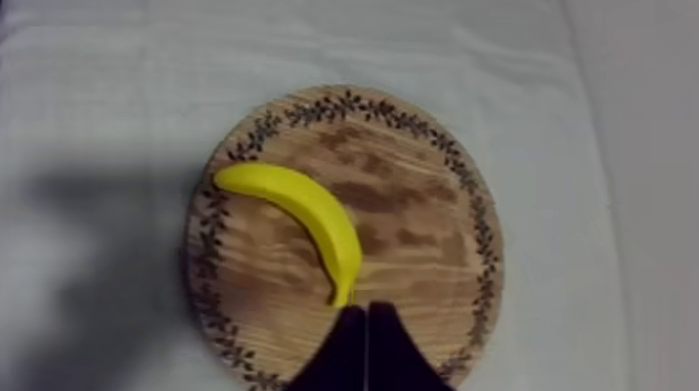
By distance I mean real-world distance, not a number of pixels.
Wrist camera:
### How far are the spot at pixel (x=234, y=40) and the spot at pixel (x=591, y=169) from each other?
around 0.451 m

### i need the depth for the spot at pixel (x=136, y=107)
around 0.387 m

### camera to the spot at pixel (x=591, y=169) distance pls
around 0.601 m

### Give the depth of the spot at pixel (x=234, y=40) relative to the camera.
around 0.434 m

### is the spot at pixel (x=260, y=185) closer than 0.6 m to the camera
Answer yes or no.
yes

